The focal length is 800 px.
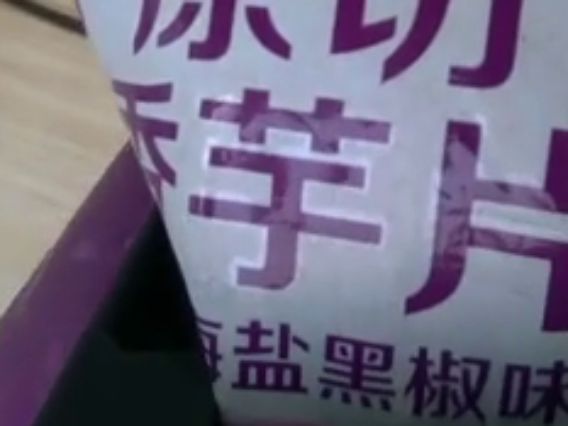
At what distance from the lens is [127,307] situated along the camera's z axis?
3.49 inches

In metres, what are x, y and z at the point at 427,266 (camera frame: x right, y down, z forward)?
(0.012, 0.005, 0.069)

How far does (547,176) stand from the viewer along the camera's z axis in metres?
0.065

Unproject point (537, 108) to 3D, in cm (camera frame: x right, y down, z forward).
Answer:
(2.1, -0.9, 6.4)

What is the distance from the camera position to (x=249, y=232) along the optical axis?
72 millimetres

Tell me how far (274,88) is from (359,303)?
2.0 cm

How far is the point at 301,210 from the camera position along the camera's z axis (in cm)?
7.0

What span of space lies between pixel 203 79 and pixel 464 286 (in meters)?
0.029

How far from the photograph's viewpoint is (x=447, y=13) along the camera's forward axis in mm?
63

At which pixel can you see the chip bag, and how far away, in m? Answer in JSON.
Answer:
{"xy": [401, 69], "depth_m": 0.065}

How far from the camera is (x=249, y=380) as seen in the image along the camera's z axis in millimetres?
77

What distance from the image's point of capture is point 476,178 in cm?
6.6

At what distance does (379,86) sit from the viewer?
66 mm

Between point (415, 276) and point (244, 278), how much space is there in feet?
0.050
